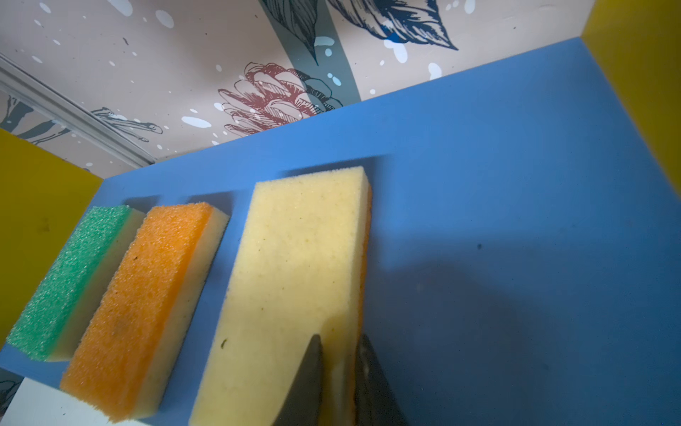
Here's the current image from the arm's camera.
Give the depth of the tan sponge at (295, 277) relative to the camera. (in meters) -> 0.107 m
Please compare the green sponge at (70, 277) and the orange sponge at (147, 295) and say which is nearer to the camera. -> The orange sponge
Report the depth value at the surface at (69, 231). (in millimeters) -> 285 mm
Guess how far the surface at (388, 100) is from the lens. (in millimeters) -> 170 mm
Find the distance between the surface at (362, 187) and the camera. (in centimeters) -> 11.8 cm
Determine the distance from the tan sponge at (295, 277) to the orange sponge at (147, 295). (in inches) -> 4.4 in
